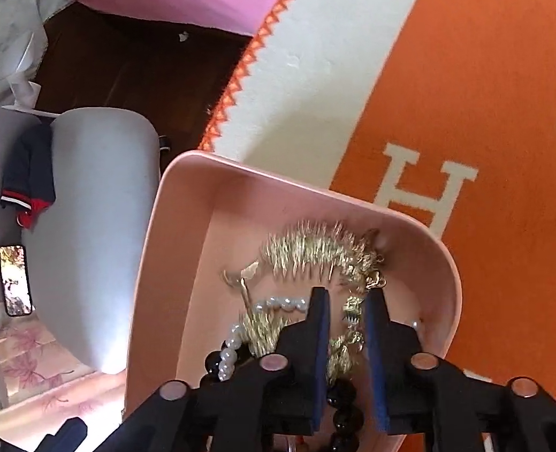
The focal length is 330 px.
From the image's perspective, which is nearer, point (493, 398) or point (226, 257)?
point (493, 398)

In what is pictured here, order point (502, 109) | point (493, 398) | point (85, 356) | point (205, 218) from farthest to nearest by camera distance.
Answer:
point (85, 356) → point (205, 218) → point (502, 109) → point (493, 398)

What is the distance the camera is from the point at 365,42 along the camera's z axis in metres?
0.12

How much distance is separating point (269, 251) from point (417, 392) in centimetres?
7.7

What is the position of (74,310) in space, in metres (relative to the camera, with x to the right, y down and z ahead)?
(-0.344, 0.137, 0.453)

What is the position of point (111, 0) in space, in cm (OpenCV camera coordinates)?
(-47.2, -56.1, 61.9)

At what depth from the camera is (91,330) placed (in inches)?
17.90

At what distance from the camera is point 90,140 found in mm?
444

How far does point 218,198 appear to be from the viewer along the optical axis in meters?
0.14

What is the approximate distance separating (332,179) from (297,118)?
1.23 inches

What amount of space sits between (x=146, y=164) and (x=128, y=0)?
1.548ft

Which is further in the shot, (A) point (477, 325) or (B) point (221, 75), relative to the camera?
(B) point (221, 75)

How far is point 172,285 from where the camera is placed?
14.2 cm

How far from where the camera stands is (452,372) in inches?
2.52

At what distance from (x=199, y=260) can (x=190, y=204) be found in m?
0.03

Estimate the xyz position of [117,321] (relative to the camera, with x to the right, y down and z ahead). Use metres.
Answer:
(-0.264, 0.151, 0.466)

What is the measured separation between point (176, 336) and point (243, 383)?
0.09m

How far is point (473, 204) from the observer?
0.11 metres

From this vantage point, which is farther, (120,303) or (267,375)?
(120,303)

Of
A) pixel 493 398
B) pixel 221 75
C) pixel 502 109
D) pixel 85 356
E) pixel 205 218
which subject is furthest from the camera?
pixel 221 75

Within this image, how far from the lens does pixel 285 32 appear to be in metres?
0.14

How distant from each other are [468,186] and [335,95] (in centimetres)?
6.7

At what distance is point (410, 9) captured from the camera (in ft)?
0.39
